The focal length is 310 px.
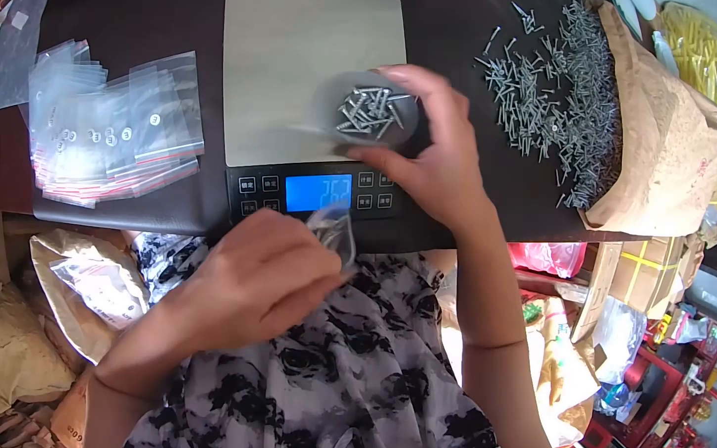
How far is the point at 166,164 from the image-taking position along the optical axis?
9.32 inches

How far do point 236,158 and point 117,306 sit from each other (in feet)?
1.169

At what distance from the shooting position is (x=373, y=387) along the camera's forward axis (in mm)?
235

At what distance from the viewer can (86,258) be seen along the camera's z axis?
0.303 metres

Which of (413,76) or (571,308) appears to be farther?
(571,308)

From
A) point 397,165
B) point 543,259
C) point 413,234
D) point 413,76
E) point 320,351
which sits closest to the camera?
point 413,76

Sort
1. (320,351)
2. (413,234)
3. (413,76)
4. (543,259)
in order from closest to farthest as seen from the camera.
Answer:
(413,76) → (320,351) → (413,234) → (543,259)

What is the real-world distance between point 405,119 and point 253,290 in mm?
170

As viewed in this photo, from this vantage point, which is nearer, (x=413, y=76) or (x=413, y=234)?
(x=413, y=76)

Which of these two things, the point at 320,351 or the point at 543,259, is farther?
the point at 543,259

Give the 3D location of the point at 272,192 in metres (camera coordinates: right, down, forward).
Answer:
(-0.075, -0.028, 0.257)

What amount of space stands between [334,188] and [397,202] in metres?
0.067

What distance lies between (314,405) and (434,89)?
0.822 ft

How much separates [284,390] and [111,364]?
0.556 ft

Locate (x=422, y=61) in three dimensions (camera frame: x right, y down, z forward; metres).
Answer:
(0.076, -0.175, 0.296)

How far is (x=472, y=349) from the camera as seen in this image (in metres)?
0.318

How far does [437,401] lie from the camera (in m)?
0.225

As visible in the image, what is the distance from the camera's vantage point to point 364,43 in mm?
219

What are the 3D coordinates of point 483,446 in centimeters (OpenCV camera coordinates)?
(10.5, 17.3, 17.6)

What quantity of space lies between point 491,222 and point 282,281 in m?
0.176

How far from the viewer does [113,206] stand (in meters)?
0.230

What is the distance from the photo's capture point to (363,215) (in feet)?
0.964

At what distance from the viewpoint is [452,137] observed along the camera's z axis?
19.6cm
